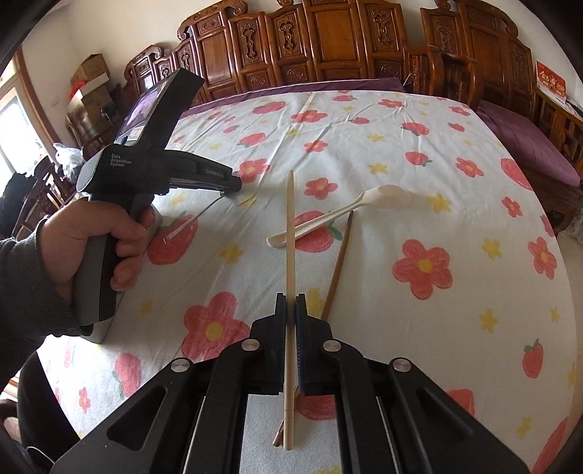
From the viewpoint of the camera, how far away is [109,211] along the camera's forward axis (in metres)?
0.120

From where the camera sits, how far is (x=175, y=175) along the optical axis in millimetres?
143

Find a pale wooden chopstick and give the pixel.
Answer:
(289, 255)

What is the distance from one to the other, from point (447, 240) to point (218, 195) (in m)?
0.265

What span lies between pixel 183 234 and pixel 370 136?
28.8 centimetres

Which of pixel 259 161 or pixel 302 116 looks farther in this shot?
pixel 302 116

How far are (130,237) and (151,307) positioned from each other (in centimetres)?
9.2

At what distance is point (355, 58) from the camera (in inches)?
30.07

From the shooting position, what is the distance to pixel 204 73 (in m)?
1.006

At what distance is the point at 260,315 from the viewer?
169 millimetres

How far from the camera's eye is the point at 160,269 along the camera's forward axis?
0.221 meters

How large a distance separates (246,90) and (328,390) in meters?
1.388

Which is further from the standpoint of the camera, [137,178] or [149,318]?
[149,318]

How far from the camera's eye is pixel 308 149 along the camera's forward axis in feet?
0.958

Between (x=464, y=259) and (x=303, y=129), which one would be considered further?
(x=303, y=129)

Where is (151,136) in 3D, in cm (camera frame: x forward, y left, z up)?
(11.7, 9.4, 7.4)

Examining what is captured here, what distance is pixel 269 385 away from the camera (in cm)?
6.6

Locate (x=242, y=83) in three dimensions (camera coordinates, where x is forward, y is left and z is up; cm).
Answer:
(101.7, 27.6, 93.1)
